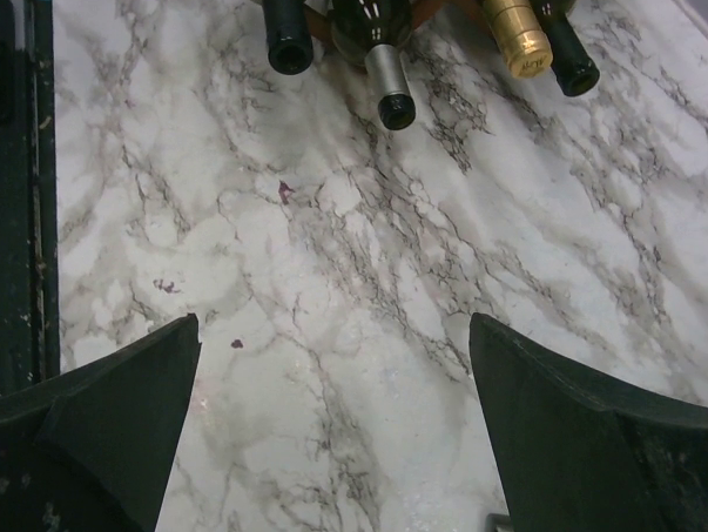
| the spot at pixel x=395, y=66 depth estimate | 373 millimetres |
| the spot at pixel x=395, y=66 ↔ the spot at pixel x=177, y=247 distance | 241 millimetres |
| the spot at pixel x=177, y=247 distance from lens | 405 millimetres |
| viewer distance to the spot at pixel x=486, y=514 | 316 millimetres |
